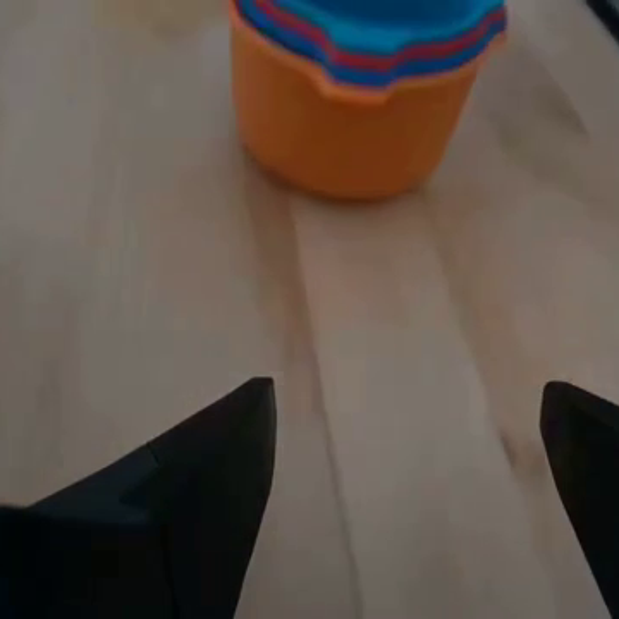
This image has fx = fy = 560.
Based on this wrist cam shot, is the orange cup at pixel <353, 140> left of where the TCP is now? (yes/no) yes
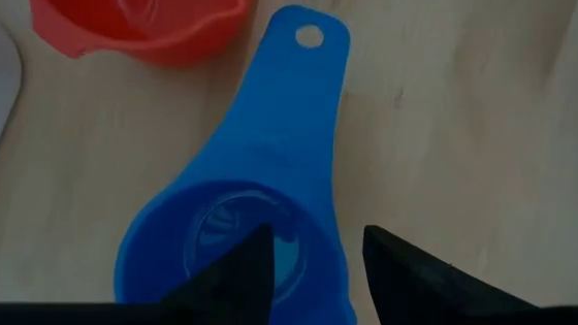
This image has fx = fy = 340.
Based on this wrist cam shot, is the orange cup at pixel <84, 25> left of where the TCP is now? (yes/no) yes
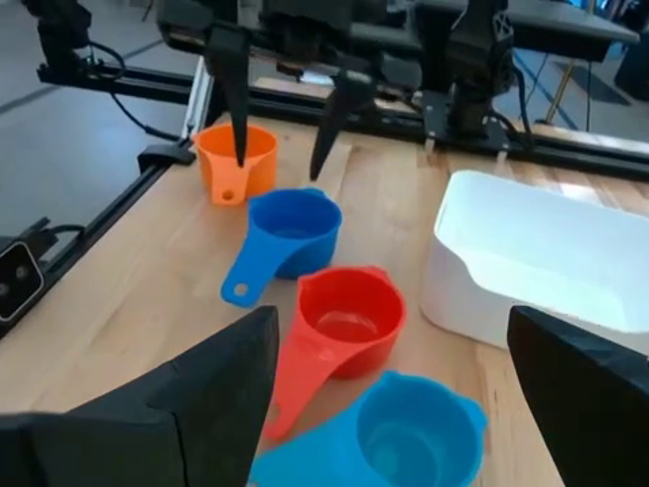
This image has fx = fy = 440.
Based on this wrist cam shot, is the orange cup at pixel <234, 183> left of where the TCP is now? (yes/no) yes
